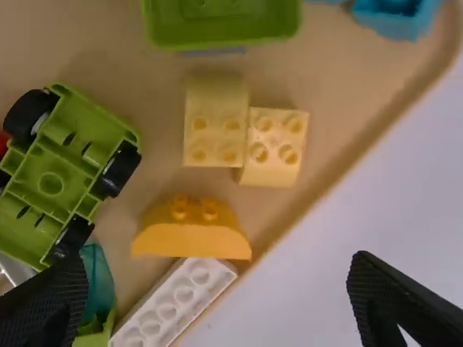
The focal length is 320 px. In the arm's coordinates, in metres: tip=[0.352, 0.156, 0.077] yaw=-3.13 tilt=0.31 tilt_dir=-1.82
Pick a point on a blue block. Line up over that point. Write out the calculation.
Blue block: pixel (398, 1)
Spot straight below the gripper: (204, 185)
Gap right in the picture ≈ 0.098 m
Gap up in the picture ≈ 0.102 m
Picture right, in the arm's axes = (cos(yaw), sin(yaw)) = (cos(-3.13), sin(-3.13)) = (-1.000, -0.012)
Picture up, in the arm's axes = (-sin(yaw), cos(yaw)) = (0.012, -1.000)
Move = gap right × picture right + gap up × picture up = 0.098 × (-1.000, -0.012) + 0.102 × (0.012, -1.000) = (-0.097, -0.103) m
Target = tip + move = (0.352, 0.156) + (-0.097, -0.103) = (0.255, 0.053) m
Distance to move = √((-0.097)² + (-0.103)²) = 0.141 m
Lined up already (within 0.02 m)? 0.141 ≥ 0.02, so no
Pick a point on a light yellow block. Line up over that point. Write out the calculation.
Light yellow block: pixel (277, 131)
Spot straight below the gripper: (204, 185)
Gap right in the picture ≈ 0.040 m
Gap up in the picture ≈ 0.036 m
Picture right, in the arm's axes = (cos(yaw), sin(yaw)) = (cos(-3.13), sin(-3.13)) = (-1.000, -0.012)
Picture up, in the arm's axes = (-sin(yaw), cos(yaw)) = (0.012, -1.000)
Move = gap right × picture right + gap up × picture up = 0.040 × (-1.000, -0.012) + 0.036 × (0.012, -1.000) = (-0.040, -0.036) m
Target = tip + move = (0.352, 0.156) + (-0.040, -0.036) = (0.312, 0.120) m
Distance to move = √((-0.040)² + (-0.036)²) = 0.054 m
Lined up already (within 0.02 m)? 0.054 ≥ 0.02, so no
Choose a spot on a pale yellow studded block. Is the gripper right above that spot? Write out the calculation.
Pale yellow studded block: pixel (218, 97)
Spot straight below the gripper: (204, 185)
Gap right in the picture ≈ 0.008 m
Gap up in the picture ≈ 0.055 m
Picture right, in the arm's axes = (cos(yaw), sin(yaw)) = (cos(-3.13), sin(-3.13)) = (-1.000, -0.012)
Picture up, in the arm's axes = (-sin(yaw), cos(yaw)) = (0.012, -1.000)
Move = gap right × picture right + gap up × picture up = 0.008 × (-1.000, -0.012) + 0.055 × (0.012, -1.000) = (-0.007, -0.055) m
Target = tip + move = (0.352, 0.156) + (-0.007, -0.055) = (0.345, 0.101) m
Distance to move = √((-0.007)² + (-0.055)²) = 0.055 m
Lined up (within 0.02 m)? 0.055 ≥ 0.02, so no
